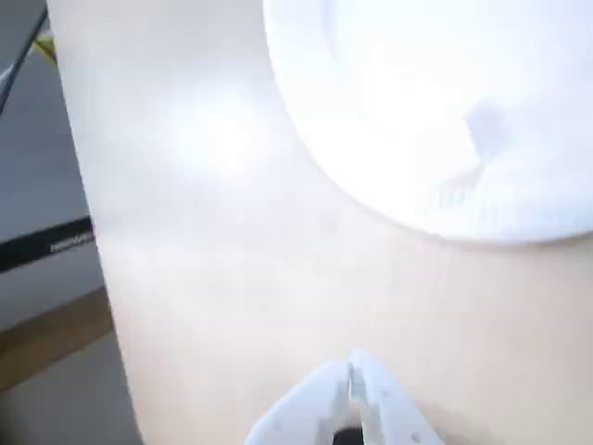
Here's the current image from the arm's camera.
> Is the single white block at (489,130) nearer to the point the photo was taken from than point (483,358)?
yep
